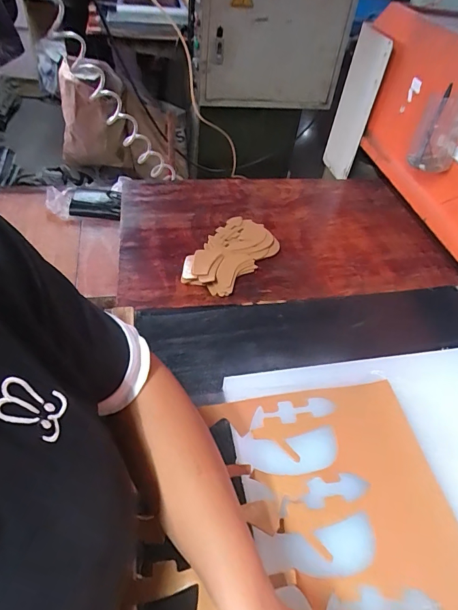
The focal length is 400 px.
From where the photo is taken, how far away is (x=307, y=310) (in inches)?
26.41

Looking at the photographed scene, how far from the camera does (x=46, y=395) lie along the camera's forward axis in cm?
22.7

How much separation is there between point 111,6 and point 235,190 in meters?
2.10

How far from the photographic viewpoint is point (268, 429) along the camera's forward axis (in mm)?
490

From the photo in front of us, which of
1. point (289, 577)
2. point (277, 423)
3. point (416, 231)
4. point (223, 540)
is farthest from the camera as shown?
point (416, 231)

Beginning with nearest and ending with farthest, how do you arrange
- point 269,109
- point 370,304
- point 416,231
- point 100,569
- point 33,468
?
point 33,468, point 100,569, point 370,304, point 416,231, point 269,109

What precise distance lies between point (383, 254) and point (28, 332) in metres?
0.73

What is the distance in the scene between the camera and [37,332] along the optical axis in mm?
240

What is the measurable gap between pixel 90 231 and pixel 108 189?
176mm

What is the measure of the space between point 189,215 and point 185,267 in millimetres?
183

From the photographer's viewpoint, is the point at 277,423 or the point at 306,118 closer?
the point at 277,423

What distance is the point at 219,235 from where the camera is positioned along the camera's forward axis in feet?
2.61

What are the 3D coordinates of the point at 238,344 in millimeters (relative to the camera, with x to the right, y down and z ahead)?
(14, 61, 614)

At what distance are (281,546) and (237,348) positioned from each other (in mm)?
275

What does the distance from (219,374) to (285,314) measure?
0.530ft

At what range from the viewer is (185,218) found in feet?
2.77

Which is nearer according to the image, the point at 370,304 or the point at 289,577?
the point at 289,577

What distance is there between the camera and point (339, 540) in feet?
1.35

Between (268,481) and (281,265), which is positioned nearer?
(268,481)

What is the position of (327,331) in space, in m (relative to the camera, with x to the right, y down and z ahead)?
(0.155, 0.041, 0.632)

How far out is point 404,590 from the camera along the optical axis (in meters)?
0.38

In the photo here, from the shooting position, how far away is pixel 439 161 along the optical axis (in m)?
0.70

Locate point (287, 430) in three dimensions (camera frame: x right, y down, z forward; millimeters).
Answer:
(73, 155, 493)
